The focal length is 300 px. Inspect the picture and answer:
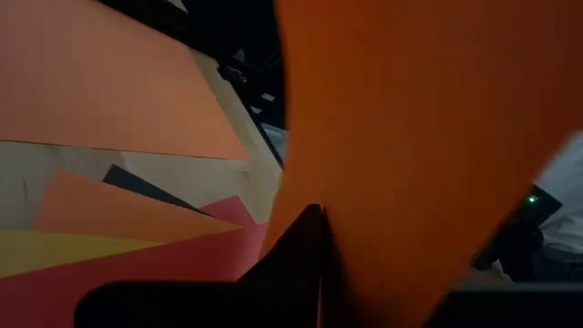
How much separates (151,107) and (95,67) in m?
0.058

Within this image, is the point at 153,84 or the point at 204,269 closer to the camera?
the point at 204,269

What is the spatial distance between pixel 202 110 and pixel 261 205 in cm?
14.4

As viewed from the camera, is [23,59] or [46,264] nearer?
[46,264]

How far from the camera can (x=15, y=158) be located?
175 millimetres

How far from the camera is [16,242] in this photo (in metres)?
0.152

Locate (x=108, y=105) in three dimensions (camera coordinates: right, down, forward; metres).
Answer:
(-0.164, -0.055, 0.259)

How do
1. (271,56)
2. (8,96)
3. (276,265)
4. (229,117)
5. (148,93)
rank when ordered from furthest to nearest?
(271,56), (229,117), (148,93), (8,96), (276,265)

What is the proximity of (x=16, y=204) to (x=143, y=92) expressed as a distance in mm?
174

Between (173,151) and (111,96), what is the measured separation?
0.240 feet

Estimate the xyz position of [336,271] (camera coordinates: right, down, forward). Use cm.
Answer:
(1.2, 3.0, 8.4)

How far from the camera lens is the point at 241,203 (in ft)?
1.060

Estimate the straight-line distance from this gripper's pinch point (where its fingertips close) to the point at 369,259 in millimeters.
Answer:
46

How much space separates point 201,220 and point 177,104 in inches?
6.06

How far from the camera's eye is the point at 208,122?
14.57 inches

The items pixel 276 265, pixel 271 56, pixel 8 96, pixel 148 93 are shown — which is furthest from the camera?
pixel 271 56

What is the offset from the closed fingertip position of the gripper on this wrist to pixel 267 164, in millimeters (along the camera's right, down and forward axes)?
(-49, -23, 320)

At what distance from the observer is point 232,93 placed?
488mm

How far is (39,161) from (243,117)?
30.3 centimetres

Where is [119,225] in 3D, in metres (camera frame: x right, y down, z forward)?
(-0.119, 0.040, 0.200)

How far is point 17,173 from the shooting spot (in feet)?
0.562

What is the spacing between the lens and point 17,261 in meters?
0.147

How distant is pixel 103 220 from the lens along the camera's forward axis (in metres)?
0.193

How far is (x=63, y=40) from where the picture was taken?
263mm

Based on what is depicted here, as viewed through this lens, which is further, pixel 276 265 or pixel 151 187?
pixel 151 187

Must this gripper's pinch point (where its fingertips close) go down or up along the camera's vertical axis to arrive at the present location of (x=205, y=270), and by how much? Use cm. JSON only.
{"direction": "down", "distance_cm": 6.2}

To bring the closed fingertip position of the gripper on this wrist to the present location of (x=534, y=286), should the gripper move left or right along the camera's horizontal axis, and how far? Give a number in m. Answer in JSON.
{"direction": "right", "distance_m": 0.018}
